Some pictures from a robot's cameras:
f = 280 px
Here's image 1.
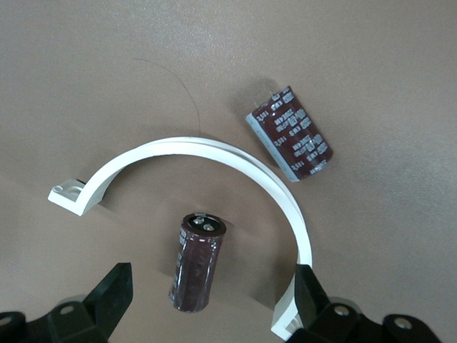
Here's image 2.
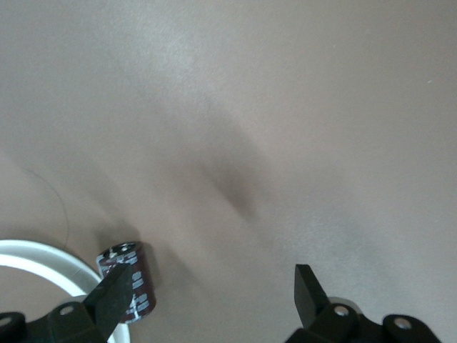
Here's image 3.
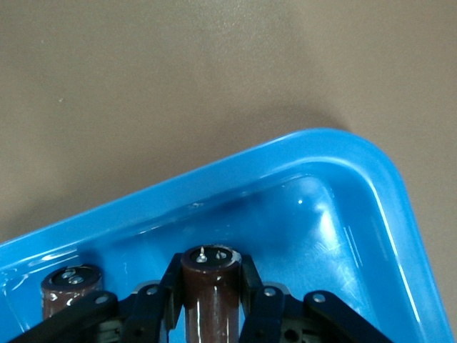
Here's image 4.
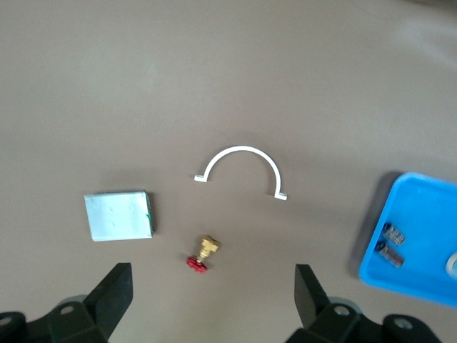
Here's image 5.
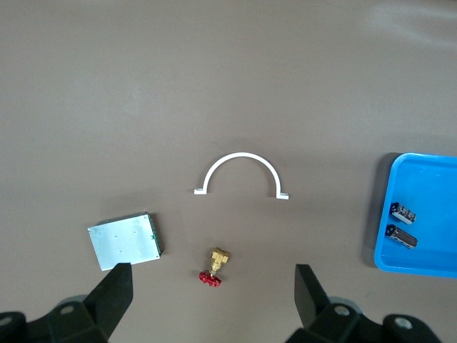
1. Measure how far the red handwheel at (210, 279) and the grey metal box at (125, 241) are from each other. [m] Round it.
~0.20 m
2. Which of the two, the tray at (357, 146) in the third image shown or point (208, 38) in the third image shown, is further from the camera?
point (208, 38) in the third image shown
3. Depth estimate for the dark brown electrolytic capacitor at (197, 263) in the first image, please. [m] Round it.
Roughly 0.18 m from the viewpoint.
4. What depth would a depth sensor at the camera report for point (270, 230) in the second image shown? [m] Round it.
It's roughly 0.20 m from the lens.
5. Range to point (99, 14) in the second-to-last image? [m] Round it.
That's 0.54 m.
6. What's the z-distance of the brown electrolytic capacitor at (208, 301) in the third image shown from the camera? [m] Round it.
Around 0.13 m.
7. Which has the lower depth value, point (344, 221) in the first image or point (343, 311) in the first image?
Point (343, 311) in the first image is nearer the lens.
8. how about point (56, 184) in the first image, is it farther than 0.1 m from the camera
yep
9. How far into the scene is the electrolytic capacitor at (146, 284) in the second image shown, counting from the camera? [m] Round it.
Somewhere near 0.18 m.
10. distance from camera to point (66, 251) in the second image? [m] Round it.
About 0.20 m.
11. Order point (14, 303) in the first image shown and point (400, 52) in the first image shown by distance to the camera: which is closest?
point (400, 52) in the first image shown
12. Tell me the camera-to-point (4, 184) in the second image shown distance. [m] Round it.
Approximately 0.19 m.
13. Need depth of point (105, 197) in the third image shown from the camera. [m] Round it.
Depth: 0.16 m.
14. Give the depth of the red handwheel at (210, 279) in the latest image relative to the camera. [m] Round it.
The depth is 0.59 m.
